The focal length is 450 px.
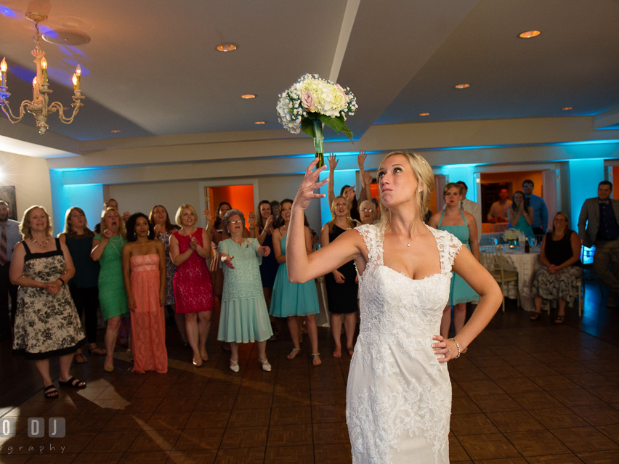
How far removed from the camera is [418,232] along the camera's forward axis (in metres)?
1.94

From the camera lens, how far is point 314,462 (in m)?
2.86

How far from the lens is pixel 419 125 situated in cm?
886

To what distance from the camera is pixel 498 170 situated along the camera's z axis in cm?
979

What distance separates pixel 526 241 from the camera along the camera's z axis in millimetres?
7002

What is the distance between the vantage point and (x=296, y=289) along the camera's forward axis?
15.7ft

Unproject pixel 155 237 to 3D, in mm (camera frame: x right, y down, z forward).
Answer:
(-1816, 60, 5258)

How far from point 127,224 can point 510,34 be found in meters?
4.25

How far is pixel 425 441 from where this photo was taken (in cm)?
183

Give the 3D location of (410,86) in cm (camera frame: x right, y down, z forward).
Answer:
(136, -196, 610)

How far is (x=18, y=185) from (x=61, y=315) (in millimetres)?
5838

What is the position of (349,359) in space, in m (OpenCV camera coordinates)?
(0.42, 1.34, 4.74)

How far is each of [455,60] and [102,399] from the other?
5.02m

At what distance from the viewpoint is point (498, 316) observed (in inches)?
257

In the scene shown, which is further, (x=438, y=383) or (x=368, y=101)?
(x=368, y=101)

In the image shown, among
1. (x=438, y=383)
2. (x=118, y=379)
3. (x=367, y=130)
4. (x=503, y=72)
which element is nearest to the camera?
(x=438, y=383)

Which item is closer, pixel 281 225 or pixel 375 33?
pixel 375 33

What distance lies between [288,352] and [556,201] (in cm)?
750

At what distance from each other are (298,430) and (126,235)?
291 cm

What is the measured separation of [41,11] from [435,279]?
3.39 metres

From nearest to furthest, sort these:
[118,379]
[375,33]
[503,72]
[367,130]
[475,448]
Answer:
[475,448]
[375,33]
[118,379]
[503,72]
[367,130]

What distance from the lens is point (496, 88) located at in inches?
254
